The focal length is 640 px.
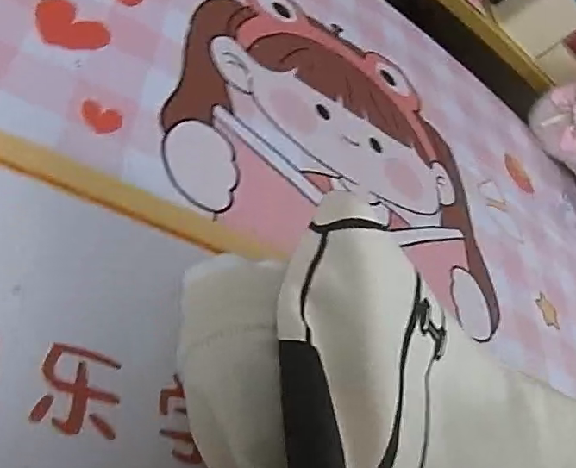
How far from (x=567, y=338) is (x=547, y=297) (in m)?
0.030

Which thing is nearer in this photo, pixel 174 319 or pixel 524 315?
pixel 174 319

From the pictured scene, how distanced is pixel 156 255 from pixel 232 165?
0.064m

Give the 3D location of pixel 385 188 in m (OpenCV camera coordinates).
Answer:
(0.048, -0.024, 0.325)

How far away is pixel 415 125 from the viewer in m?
0.395

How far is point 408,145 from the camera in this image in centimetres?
37.1

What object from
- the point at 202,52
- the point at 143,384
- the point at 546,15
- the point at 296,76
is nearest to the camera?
the point at 143,384

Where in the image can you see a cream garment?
[541, 464]

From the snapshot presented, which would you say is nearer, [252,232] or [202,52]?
[252,232]

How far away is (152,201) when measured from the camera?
21.6 centimetres

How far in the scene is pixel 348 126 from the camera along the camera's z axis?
0.336 metres

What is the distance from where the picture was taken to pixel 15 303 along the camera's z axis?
0.163 metres

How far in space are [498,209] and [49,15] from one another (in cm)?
30.2

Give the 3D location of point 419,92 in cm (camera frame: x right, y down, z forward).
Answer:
(8.7, -9.9, 42.9)

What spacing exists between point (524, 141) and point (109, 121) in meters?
0.416

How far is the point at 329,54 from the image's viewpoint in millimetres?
371

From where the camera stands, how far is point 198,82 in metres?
0.273

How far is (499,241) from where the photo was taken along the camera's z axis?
0.386 m
